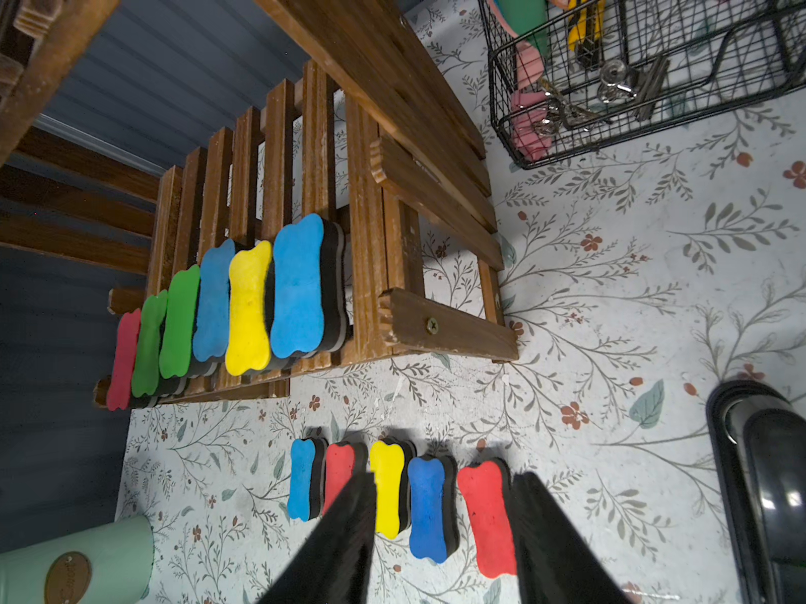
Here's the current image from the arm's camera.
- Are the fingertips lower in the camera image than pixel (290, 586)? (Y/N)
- N.
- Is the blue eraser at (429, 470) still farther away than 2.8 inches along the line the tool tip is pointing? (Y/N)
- Y
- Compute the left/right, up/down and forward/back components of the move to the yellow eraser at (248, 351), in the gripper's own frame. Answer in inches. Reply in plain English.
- Using the gripper's own axes, the move from the fingertips to the yellow eraser at (248, 351) is 4.4 inches to the left, 0.9 inches down and 3.7 inches forward.
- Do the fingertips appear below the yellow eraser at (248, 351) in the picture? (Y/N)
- Y.
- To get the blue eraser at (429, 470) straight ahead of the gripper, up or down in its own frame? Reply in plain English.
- For pointing at the blue eraser at (429, 470), the required vertical shift in the end effector's frame is down.
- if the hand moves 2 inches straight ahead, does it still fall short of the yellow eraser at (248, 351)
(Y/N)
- Y
